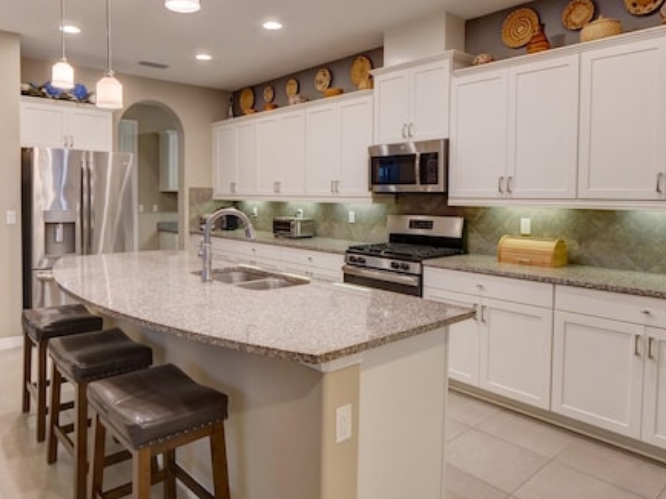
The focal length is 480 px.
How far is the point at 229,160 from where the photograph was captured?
591 cm

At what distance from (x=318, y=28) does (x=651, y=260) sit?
294 cm

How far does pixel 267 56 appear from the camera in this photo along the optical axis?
471 cm

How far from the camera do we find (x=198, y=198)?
608cm

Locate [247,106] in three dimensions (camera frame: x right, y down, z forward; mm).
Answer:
(-1099, -1835, 5998)

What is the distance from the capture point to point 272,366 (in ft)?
5.79

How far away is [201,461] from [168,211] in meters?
5.95

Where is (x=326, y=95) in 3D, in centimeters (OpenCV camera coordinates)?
(-8, -159, 488)

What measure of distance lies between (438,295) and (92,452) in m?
2.39

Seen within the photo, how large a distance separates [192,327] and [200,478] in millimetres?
1045

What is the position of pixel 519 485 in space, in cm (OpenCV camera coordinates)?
(90, 114, 252)

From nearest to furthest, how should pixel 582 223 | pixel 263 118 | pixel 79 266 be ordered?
pixel 79 266, pixel 582 223, pixel 263 118

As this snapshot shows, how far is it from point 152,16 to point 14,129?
169cm

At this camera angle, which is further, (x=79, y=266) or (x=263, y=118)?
(x=263, y=118)

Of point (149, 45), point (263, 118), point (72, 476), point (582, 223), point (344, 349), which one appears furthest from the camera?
point (263, 118)

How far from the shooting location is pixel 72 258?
3.14m

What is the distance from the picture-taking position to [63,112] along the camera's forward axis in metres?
4.42

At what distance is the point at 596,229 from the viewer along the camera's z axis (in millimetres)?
3354

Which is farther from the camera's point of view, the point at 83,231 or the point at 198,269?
the point at 83,231

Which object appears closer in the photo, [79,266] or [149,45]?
[79,266]

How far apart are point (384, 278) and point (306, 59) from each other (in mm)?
2523

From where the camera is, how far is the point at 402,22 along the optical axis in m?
3.83

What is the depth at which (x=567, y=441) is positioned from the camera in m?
2.99
